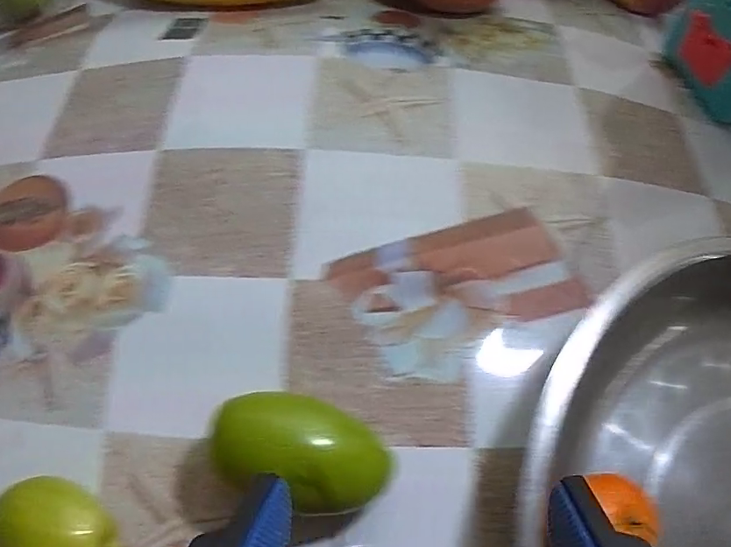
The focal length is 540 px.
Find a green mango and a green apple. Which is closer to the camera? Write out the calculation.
Green mango: pixel (334, 466), depth ~ 14.5 cm
Green apple: pixel (56, 541), depth ~ 12.3 cm
Comparison: 12.3 < 14.5
Closer: green apple
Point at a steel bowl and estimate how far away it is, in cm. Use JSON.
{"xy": [723, 379], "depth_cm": 20.3}
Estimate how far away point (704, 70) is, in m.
0.251
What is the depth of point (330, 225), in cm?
20.3
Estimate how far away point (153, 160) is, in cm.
20.4
